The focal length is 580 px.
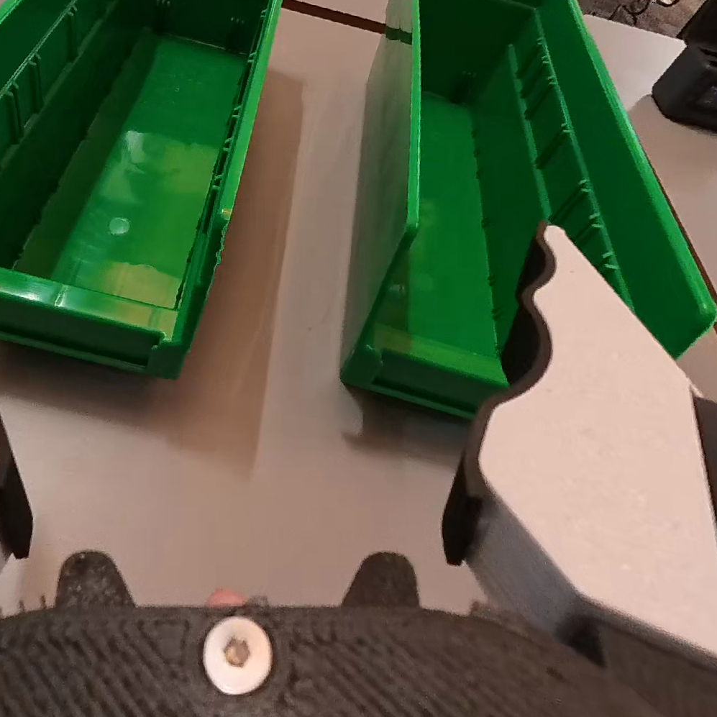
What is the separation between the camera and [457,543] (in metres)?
0.086

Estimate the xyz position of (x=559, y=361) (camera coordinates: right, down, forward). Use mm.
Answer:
(28, -1, 95)

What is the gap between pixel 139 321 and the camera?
192 millimetres

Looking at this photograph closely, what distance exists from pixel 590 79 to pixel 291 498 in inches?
9.79

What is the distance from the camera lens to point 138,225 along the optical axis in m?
0.273

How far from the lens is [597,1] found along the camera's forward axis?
263.2 cm

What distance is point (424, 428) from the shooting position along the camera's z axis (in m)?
0.277

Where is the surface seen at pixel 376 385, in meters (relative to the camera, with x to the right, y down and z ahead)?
(0.005, 0.009, 0.243)

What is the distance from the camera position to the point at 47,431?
0.211 metres

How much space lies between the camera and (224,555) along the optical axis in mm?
217

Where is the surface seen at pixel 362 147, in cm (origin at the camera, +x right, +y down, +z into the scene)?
(0.2, -13.9, 36.9)

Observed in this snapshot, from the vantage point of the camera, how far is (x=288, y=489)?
23.9 cm

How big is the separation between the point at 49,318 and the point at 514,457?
0.552 feet

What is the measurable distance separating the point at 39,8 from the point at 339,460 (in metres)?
0.228

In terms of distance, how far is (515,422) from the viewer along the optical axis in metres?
0.084
